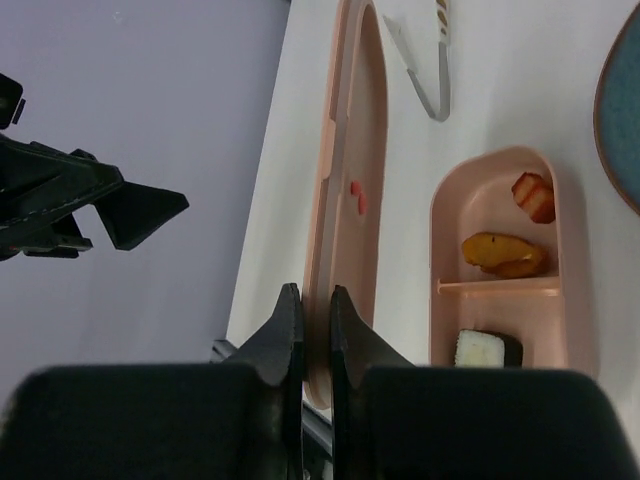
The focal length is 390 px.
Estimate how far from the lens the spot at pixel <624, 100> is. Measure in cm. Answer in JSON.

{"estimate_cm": 23.8}

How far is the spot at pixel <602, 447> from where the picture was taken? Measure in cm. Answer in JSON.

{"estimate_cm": 3.0}

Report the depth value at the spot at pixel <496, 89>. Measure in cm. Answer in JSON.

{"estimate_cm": 34.3}

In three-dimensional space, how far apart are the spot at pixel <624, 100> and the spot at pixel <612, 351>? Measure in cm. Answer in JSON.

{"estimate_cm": 15.5}

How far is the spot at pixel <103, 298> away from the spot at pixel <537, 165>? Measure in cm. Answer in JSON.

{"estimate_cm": 67.9}

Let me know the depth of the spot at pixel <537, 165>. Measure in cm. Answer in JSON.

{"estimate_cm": 27.3}

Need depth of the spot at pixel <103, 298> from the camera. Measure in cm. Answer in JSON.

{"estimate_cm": 67.0}

